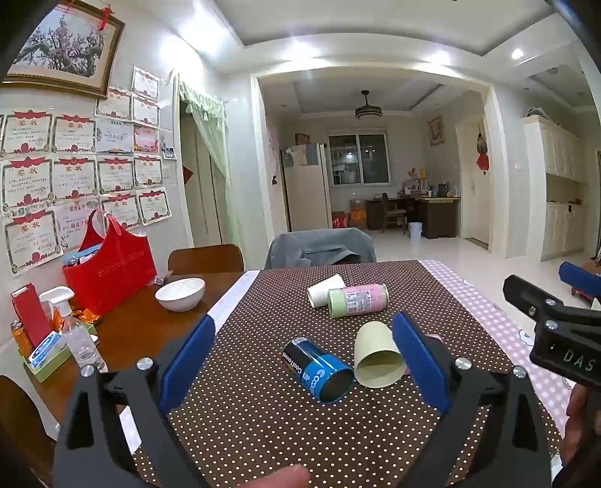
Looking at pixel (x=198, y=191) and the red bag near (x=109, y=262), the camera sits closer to the red bag near (x=109, y=262).
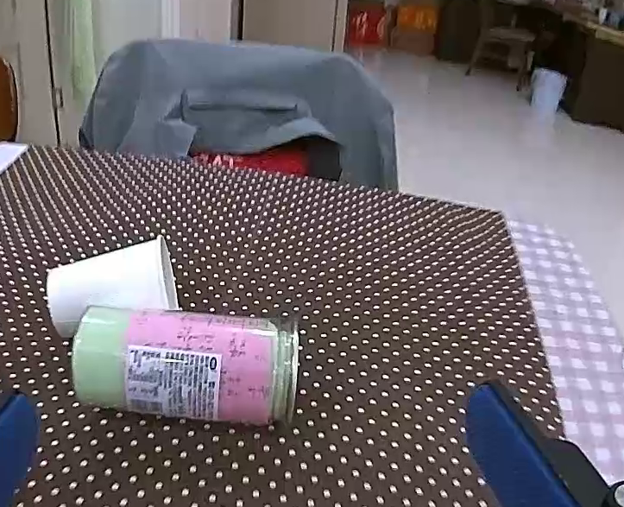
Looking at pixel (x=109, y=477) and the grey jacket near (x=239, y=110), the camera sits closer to pixel (x=109, y=477).
